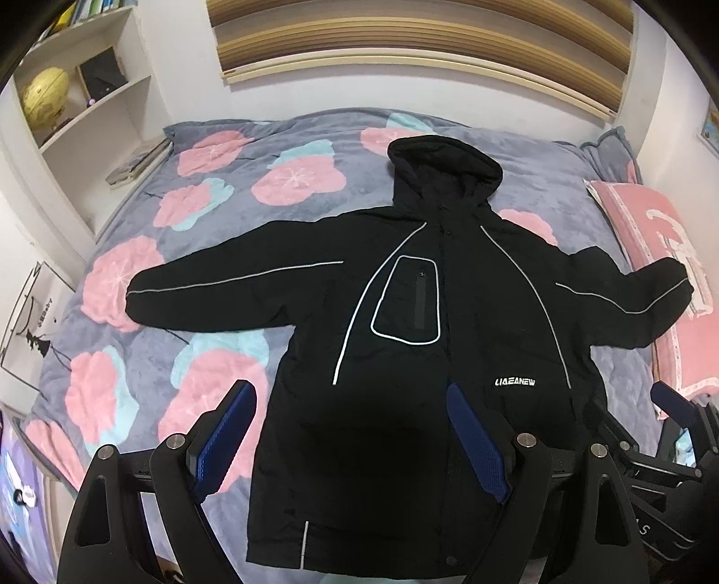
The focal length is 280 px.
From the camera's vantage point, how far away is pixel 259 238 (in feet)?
1.52

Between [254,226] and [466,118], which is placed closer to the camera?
[254,226]

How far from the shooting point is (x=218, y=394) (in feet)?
1.14

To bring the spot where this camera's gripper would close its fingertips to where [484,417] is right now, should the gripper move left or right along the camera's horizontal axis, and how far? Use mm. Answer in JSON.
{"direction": "right", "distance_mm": 45}

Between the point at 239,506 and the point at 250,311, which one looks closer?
the point at 239,506

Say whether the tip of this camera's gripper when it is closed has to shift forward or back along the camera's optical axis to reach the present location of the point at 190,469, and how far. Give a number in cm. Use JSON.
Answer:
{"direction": "back", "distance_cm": 6.9}

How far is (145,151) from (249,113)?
16.87 inches

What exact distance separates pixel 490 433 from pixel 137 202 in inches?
38.48

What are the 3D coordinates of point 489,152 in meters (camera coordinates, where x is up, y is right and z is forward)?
(0.428, 0.379, 0.626)

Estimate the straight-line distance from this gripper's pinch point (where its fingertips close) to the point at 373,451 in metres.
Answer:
0.20

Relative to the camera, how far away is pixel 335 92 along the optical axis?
27.06 inches

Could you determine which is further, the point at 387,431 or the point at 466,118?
the point at 466,118

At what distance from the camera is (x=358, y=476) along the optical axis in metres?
0.27

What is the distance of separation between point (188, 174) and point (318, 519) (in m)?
0.93

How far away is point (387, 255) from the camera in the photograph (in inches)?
17.47

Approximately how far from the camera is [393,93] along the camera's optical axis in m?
0.67

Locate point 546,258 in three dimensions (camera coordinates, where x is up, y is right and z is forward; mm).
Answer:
(87, 359, 424)

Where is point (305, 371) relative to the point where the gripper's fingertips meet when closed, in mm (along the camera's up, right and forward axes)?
(-50, -61, 208)

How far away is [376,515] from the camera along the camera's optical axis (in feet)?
0.79

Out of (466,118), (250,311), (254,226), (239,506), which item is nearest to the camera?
(239,506)

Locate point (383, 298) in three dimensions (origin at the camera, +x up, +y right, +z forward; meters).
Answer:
(0.009, 0.042, 0.402)

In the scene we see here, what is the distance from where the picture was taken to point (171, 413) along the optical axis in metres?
0.33

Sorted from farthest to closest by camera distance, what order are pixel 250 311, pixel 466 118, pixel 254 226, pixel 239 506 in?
pixel 466 118 > pixel 254 226 > pixel 250 311 > pixel 239 506

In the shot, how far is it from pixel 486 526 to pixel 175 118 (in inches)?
55.55

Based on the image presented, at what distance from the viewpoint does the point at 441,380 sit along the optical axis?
330 millimetres

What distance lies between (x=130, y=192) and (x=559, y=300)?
1.16m

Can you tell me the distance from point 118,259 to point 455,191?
80.9 cm
